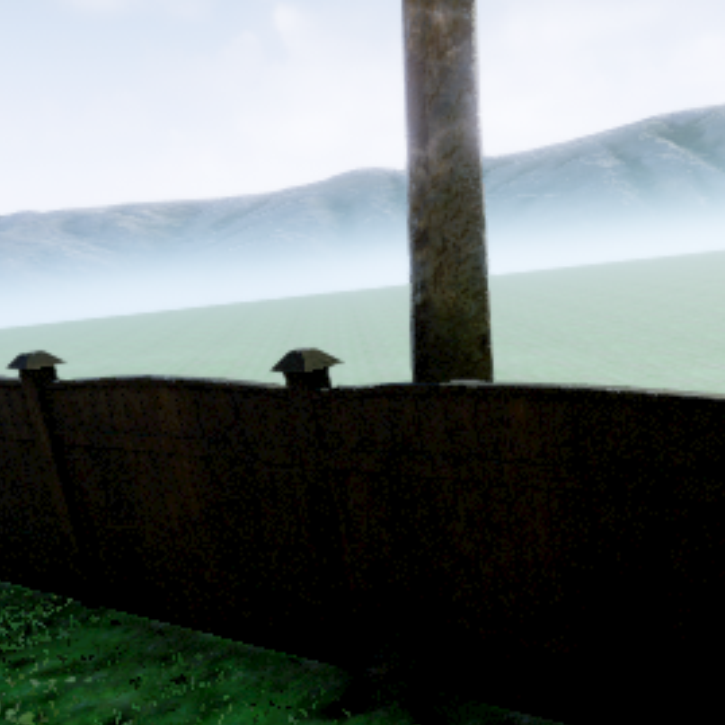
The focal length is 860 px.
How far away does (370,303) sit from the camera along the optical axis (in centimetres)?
4558

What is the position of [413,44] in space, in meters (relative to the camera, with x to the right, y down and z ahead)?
(0.37, -1.84, 5.39)

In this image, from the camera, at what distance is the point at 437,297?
5.41m

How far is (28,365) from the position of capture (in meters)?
7.77

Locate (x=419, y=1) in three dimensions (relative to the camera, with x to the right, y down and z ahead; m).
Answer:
(0.40, -2.06, 5.35)

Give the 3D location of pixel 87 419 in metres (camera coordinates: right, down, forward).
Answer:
(-2.08, 0.51, 7.56)

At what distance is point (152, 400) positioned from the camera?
6909 mm

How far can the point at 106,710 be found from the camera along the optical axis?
6.16 meters

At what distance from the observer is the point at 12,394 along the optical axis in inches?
326

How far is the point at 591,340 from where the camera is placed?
22.5 meters

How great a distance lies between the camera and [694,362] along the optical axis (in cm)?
1705

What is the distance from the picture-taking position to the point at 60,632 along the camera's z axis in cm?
765
